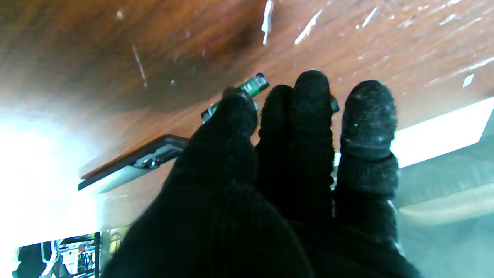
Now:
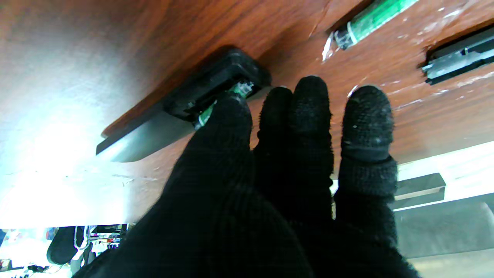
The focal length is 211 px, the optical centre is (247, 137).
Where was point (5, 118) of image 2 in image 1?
[17, 184]
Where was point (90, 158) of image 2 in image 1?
[72, 194]
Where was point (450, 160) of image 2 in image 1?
hidden
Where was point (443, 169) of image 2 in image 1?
hidden
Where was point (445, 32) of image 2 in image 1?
hidden
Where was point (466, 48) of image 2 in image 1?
hidden
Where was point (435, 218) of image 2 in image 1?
hidden
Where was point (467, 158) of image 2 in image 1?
hidden
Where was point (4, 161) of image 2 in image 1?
[5, 205]
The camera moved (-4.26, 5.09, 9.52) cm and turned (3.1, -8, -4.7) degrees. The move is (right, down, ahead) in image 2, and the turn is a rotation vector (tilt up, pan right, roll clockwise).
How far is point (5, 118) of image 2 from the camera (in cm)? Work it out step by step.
Match in image 1: (17, 184)
Lens distortion: too large to triangulate
Estimated depth ≈ 12.9 cm
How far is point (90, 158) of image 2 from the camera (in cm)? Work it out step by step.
Match in image 1: (72, 194)
Lens distortion: small
With the camera's turn undone = (72, 194) rotated by (-3.1, 8, 4.7) degrees = (111, 188)
Disparity in y = 188 - 158 = 30 px
Pixels from centre = 188 - 137 = 51 px
Depth = (focal length * move down - pixels from centre * move ahead) / disparity = (211 * 5.09 - 51 * 9.52) / 30 = (1073.99 - 485.52) / 30 = 588.47 / 30 = 19.6 cm
